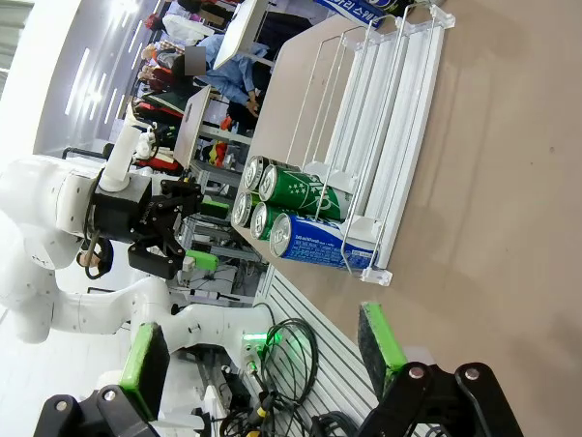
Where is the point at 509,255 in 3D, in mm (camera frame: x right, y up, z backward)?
(207, -34, -286)

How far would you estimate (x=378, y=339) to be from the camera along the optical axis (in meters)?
0.111

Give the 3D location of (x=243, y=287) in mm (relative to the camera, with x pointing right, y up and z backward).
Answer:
(-450, -650, -3246)

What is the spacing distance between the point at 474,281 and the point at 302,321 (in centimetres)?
58.2

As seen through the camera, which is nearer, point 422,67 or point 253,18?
point 422,67

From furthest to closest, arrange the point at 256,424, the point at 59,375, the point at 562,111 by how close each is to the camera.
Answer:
1. the point at 59,375
2. the point at 256,424
3. the point at 562,111

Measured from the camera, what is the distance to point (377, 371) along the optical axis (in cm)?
10.8

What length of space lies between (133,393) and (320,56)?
30.98 inches

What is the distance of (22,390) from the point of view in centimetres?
233.5

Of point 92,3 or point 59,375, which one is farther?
point 92,3

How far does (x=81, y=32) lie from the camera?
12.239 ft

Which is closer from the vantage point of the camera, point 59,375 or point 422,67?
point 422,67

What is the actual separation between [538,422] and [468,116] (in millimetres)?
329

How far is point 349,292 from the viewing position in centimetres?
49.3

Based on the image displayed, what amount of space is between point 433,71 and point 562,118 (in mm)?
201

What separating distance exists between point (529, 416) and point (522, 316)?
3.66 inches

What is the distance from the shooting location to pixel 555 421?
196 mm

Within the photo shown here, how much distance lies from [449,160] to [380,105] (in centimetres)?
17.4

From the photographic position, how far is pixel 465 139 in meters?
0.359

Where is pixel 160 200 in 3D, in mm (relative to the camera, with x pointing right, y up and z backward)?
(-172, 24, -443)

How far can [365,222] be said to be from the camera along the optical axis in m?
0.440

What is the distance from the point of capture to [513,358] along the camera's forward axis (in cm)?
25.5

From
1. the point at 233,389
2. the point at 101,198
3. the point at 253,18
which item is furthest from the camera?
the point at 253,18
